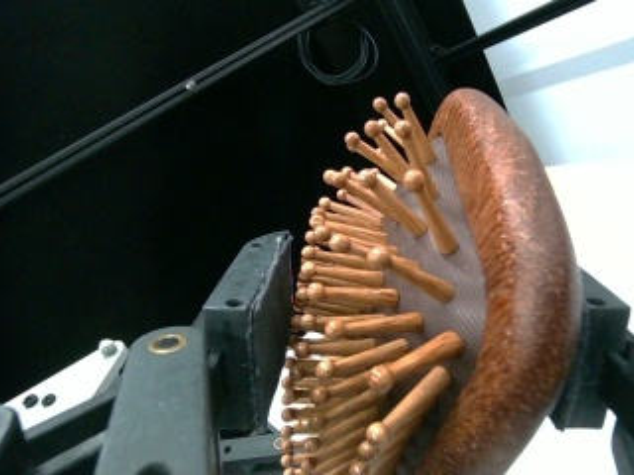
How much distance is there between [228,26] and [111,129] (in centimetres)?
45.5

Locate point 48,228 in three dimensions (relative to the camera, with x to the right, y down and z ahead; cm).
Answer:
(-65.8, -2.2, 111.9)

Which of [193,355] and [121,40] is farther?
[121,40]

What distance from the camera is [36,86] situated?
1.090m

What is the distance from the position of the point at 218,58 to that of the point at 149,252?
587 millimetres

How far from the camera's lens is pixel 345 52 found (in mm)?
1453

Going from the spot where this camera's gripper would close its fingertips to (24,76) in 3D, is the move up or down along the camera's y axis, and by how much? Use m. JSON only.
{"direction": "up", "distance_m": 0.390}

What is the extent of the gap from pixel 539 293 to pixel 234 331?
4.9cm

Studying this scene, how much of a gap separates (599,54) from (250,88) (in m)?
1.068

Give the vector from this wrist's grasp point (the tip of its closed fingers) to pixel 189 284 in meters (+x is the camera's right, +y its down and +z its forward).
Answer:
(-0.387, 0.129, 1.180)

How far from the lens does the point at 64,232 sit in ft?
3.724

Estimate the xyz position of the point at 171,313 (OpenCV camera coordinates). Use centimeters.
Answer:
(-41.5, 22.0, 128.0)

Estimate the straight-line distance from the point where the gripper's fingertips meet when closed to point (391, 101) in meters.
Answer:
1.475

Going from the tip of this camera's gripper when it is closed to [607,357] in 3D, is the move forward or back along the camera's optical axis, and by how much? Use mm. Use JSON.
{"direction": "back", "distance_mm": 42}

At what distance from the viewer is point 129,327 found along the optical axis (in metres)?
1.233

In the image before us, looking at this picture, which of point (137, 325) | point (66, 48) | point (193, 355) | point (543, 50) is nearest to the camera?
point (193, 355)

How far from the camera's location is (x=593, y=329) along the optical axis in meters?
0.069

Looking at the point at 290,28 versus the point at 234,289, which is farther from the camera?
the point at 290,28

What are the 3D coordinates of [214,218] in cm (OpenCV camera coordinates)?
(-29.7, -5.5, 130.3)

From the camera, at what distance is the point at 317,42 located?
1424mm

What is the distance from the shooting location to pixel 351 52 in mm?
1458

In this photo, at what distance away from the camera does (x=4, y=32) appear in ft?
3.477

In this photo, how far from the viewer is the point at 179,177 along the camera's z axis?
1242 millimetres

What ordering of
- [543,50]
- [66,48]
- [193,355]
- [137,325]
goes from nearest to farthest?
[193,355]
[66,48]
[137,325]
[543,50]

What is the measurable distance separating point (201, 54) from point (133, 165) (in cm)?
36.7

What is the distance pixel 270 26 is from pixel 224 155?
1.389 ft

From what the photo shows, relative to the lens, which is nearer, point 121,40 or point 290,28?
point 121,40
